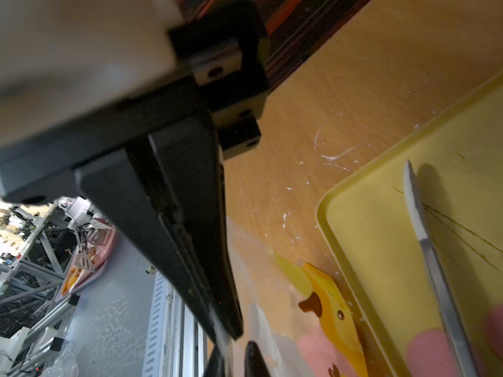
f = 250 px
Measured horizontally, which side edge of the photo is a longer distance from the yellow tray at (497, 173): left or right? left
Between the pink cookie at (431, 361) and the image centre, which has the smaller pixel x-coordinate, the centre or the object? the centre
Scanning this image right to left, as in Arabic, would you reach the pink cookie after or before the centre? before
